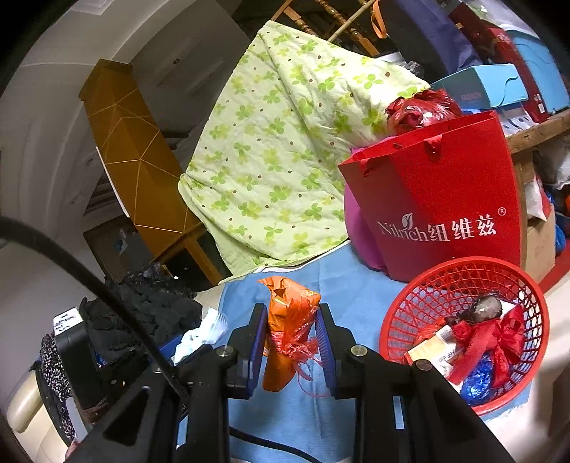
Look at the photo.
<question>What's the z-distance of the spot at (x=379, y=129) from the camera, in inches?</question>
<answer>It's 22.9 in away.</answer>
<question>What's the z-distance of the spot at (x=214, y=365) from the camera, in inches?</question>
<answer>It's 2.8 in away.</answer>
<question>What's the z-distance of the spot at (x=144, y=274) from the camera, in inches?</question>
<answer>It's 46.0 in away.</answer>
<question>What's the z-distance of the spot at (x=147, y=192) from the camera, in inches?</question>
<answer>It's 45.2 in away.</answer>
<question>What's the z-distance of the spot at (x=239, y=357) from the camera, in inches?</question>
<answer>It's 3.1 in away.</answer>
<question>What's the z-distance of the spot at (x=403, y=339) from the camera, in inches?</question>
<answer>It's 10.8 in away.</answer>
